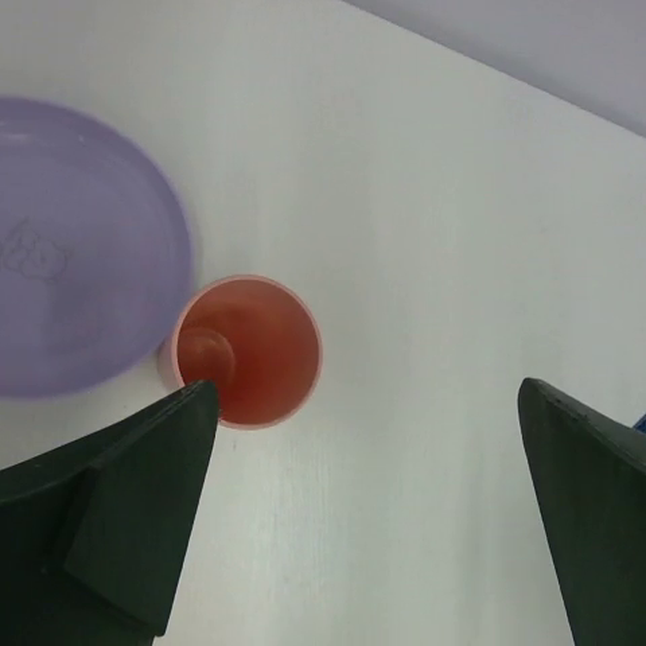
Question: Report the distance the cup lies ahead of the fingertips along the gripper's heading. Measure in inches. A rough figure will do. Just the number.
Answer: 6

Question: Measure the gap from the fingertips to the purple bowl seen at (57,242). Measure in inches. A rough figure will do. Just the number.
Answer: 12

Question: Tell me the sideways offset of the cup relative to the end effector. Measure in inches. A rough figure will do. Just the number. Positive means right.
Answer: -3

